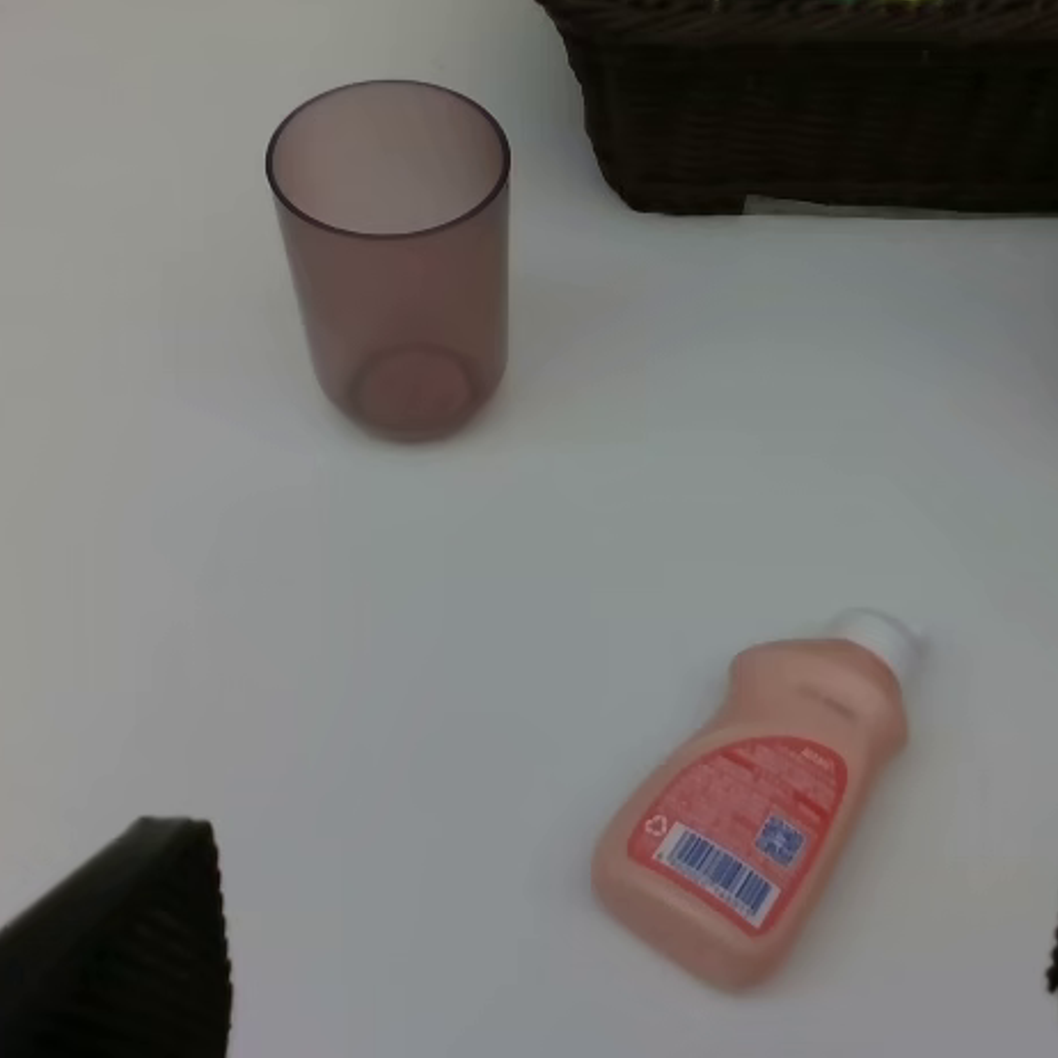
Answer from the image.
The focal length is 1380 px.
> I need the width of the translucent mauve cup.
0.06 m.
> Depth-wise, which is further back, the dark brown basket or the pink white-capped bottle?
The dark brown basket.
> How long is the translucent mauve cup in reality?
0.11 m.
